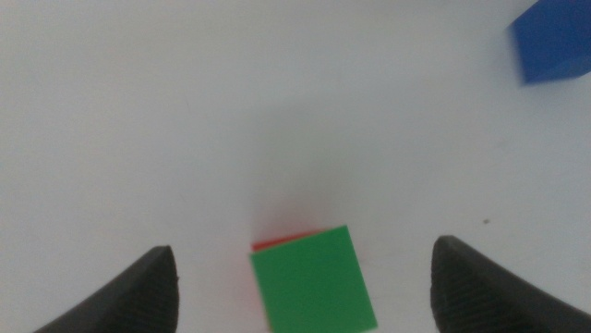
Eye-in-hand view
<question>how much do we shift the wrist sideways to center the fingers on the small solid green cube at 315,295
(Unit: metres)</question>
<answer>0.004 metres right</answer>
<question>Figure out whether the blue cube at 550,28 lies left or right of the hand.</question>
<answer>Right</answer>
<question>If we only count the gripper's forward direction, how far is the small solid green cube at 315,295 from the fingertips, in metres?</question>
<answer>0.050 metres</answer>
